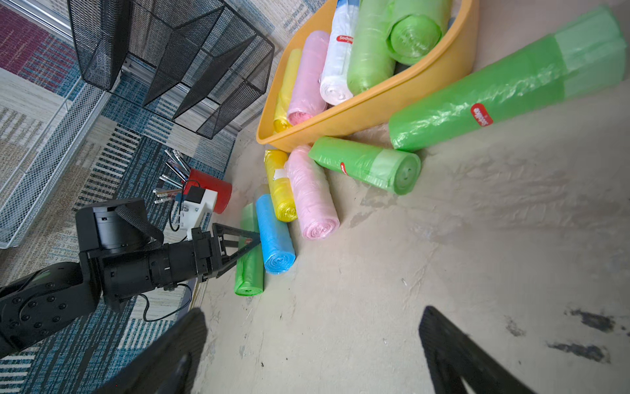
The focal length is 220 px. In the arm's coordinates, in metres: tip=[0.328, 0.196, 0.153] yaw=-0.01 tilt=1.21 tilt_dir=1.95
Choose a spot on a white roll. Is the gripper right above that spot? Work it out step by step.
White roll: pixel (335, 92)
Going straight down, the gripper lands at: (438, 337)
Gap right in the image ≈ -0.021 m
Gap up in the image ≈ 0.246 m
Image right, in the arm's axes = (cos(yaw), sin(yaw)) = (cos(-0.01), sin(-0.01)) = (1.000, -0.010)
Image up, in the arm's axes = (-sin(yaw), cos(yaw)) = (0.010, 1.000)
Move = gap right * image right + gap up * image up = -0.021 * (1.000, -0.010) + 0.246 * (0.010, 1.000) = (-0.019, 0.246) m
Goal = tip + move = (0.328, 0.196) + (-0.019, 0.246) = (0.309, 0.442) m
Distance to move = sqrt((-0.019)^2 + 0.246^2) = 0.247 m
Lined up (within 0.02 m)? 0.247 >= 0.02, so no
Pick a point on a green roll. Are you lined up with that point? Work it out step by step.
Green roll: pixel (388, 168)
Going straight down, the gripper lands at: (438, 337)
Gap right in the image ≈ 0.009 m, ignoring height (the point only appears left of the landing spot because of the viewpoint)
Gap up in the image ≈ 0.131 m
Image right, in the arm's axes = (cos(yaw), sin(yaw)) = (cos(-0.01), sin(-0.01)) = (1.000, -0.010)
Image up, in the arm's axes = (-sin(yaw), cos(yaw)) = (0.010, 1.000)
Move = gap right * image right + gap up * image up = 0.009 * (1.000, -0.010) + 0.131 * (0.010, 1.000) = (0.010, 0.131) m
Goal = tip + move = (0.328, 0.196) + (0.010, 0.131) = (0.338, 0.327) m
Distance to move = sqrt(0.010^2 + 0.131^2) = 0.131 m
Lined up (within 0.02 m)? 0.131 >= 0.02, so no
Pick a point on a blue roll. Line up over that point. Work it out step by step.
Blue roll: pixel (279, 252)
Going straight down, the gripper lands at: (438, 337)
Gap right in the image ≈ -0.179 m
Gap up in the image ≈ 0.103 m
Image right, in the arm's axes = (cos(yaw), sin(yaw)) = (cos(-0.01), sin(-0.01)) = (1.000, -0.010)
Image up, in the arm's axes = (-sin(yaw), cos(yaw)) = (0.010, 1.000)
Move = gap right * image right + gap up * image up = -0.179 * (1.000, -0.010) + 0.103 * (0.010, 1.000) = (-0.178, 0.105) m
Goal = tip + move = (0.328, 0.196) + (-0.178, 0.105) = (0.150, 0.301) m
Distance to move = sqrt((-0.178)^2 + 0.105^2) = 0.207 m
Lined up to begin with (within 0.02 m)? 0.207 >= 0.02, so no
